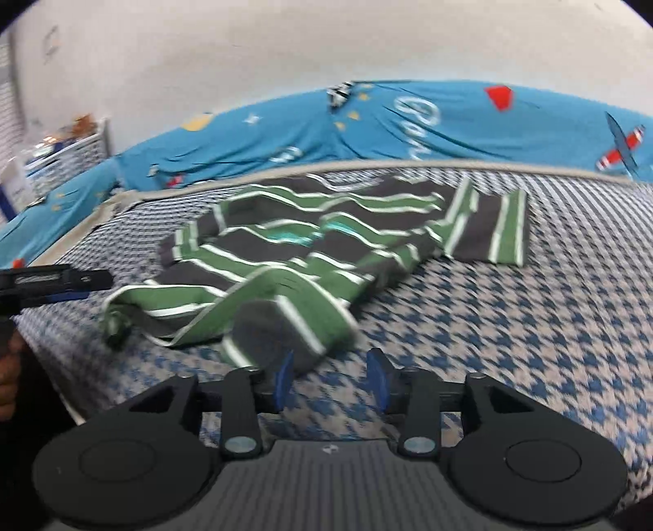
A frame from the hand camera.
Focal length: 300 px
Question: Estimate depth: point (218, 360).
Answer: Maybe 0.24 m.

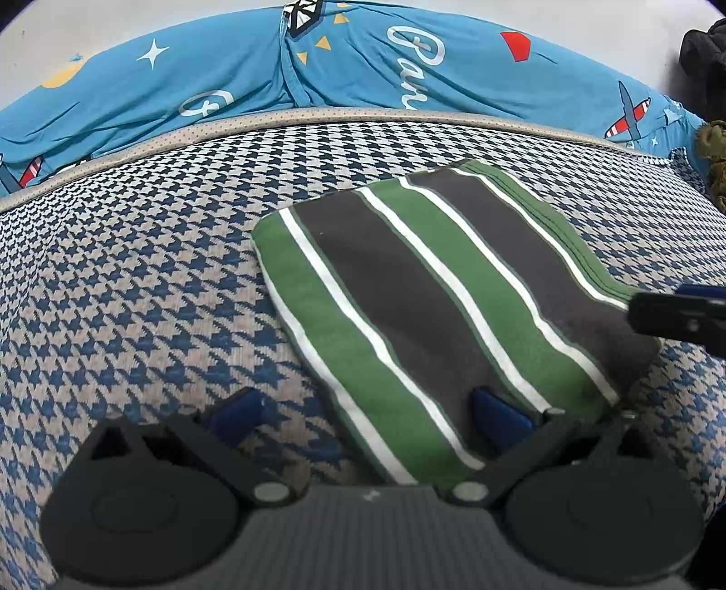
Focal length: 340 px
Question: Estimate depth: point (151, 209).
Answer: Maybe 0.25 m.

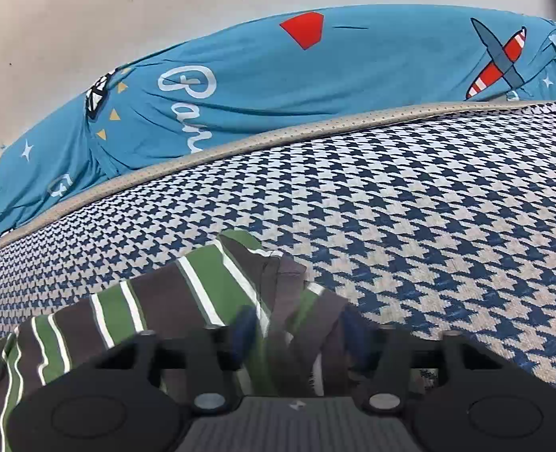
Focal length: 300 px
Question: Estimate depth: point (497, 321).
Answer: Maybe 0.12 m.

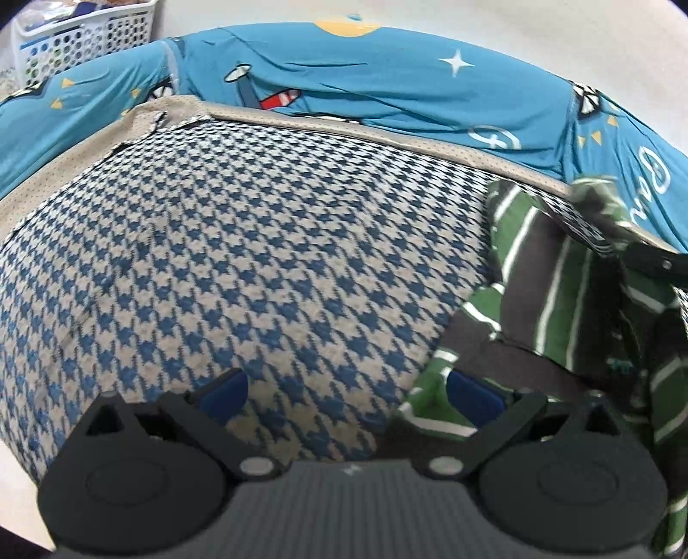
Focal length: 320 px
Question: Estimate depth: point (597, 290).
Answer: Maybe 0.24 m.

